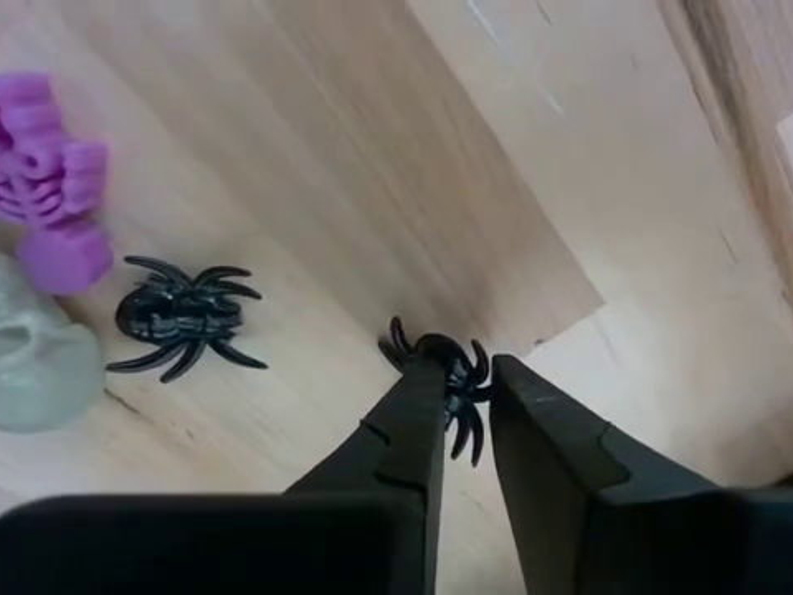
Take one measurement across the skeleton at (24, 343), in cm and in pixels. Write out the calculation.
Actual span ≈ 2.7 cm
Opposite edges: (23, 280), (27, 432)
Span in the image = √((27 - 23)² + (432 - 280)²) = 152 px
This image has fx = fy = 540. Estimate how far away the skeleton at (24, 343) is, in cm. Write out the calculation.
Depth = focal length × actual span / span in the image = 540 × 2.7 / 152 = 9.6 cm
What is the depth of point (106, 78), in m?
0.084
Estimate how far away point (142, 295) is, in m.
0.098
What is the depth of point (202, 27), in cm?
8.2
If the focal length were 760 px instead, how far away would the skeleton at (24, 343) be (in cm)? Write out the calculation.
Depth = focal length × actual span / span in the image = 760 × 2.7 / 152 = 13.5 cm
